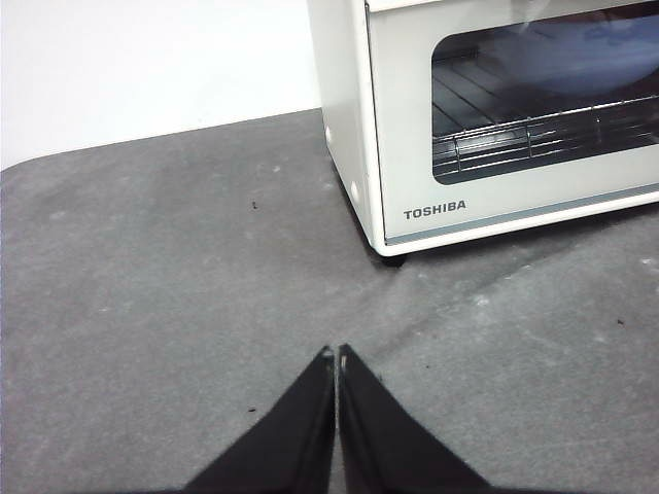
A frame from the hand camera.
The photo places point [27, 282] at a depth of 395 mm.
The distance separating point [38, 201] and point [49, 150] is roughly 160 mm.
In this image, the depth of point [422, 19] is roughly 239 mm.
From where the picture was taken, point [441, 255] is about 354 mm away.
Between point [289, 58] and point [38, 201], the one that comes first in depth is point [38, 201].
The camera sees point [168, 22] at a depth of 596 mm.
